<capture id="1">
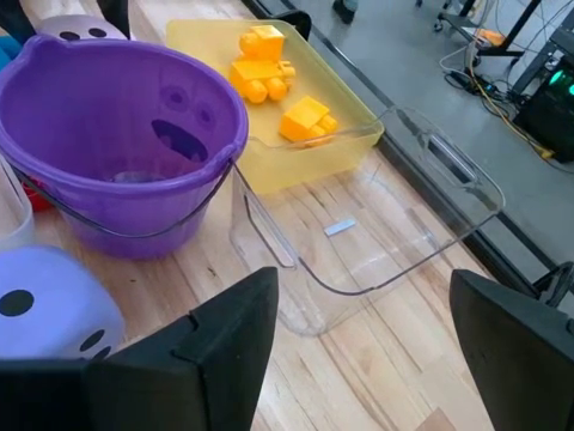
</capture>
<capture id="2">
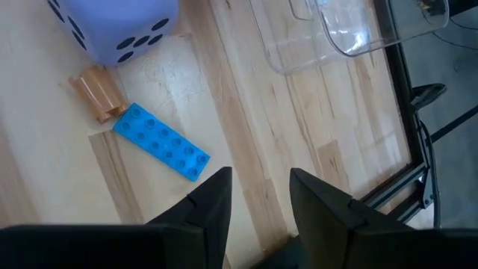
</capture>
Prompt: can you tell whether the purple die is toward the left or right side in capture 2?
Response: Left

